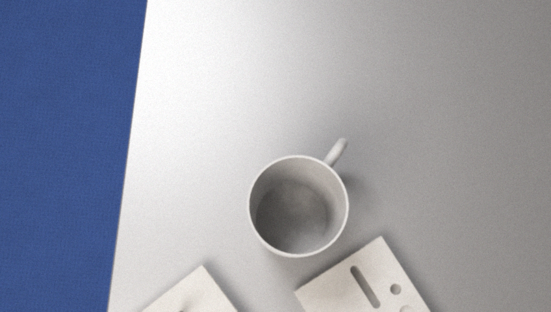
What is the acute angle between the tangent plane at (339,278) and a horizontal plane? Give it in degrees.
0°
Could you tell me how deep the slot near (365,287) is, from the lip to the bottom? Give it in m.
0.014 metres
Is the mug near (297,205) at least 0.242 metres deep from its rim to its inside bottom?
Nope
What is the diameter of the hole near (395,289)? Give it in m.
0.011 metres
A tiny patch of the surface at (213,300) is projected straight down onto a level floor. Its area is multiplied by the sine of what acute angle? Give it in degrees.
90°
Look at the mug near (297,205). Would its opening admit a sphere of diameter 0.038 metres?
Yep
